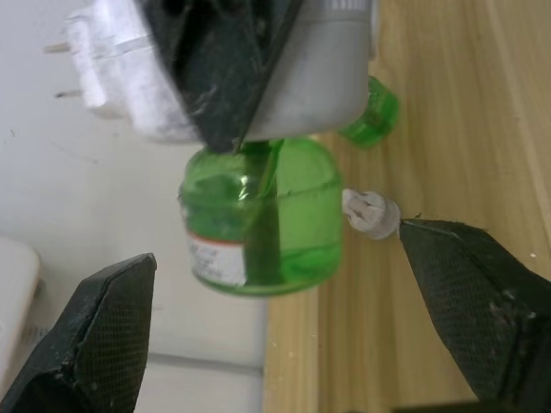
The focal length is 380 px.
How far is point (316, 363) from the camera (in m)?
0.239
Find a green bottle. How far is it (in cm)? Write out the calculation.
Pixel: (376, 123)
Edges: (357, 145), (388, 89)
Size in the image = √((388 − 357)² + (145 − 89)²) = 64 px
Physical size ≈ 4.1 cm
Depth = focal length × physical size / size in the image = 380 × 4.1 / 64 = 24.3 cm
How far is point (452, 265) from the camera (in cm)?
7.8
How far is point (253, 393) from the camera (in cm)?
29.8
